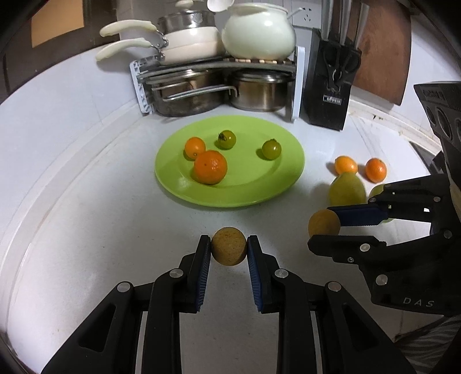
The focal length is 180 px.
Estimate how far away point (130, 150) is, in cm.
30.9
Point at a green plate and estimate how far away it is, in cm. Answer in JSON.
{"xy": [253, 179], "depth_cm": 22.4}
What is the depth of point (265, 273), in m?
0.080
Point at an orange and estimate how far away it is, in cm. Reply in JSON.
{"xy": [210, 165], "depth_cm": 20.1}
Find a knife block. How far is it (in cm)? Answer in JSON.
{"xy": [325, 105], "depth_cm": 29.7}
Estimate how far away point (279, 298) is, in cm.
6.7
